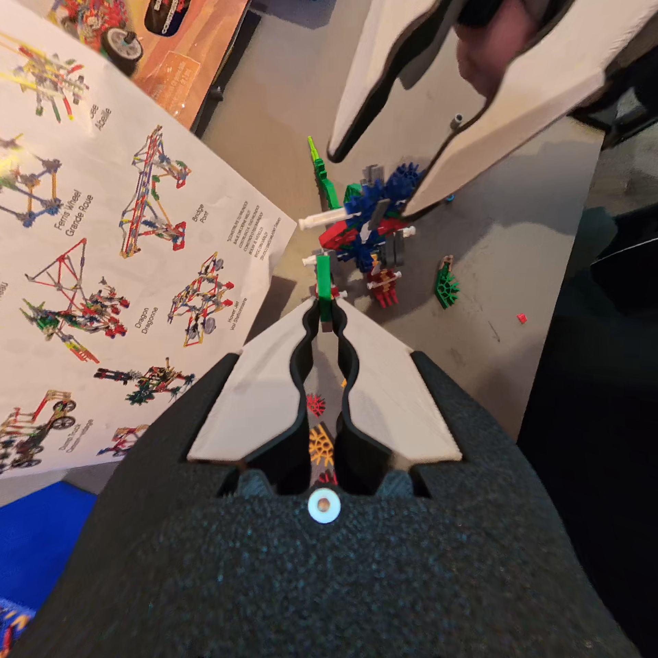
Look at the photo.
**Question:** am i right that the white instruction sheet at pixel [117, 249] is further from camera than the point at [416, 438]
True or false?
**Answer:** True

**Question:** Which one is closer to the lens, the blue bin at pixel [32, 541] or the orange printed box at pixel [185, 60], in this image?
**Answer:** blue bin

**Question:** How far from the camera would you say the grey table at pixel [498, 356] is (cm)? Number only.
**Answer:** 28.0

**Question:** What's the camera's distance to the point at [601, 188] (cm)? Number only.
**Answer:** 140.1

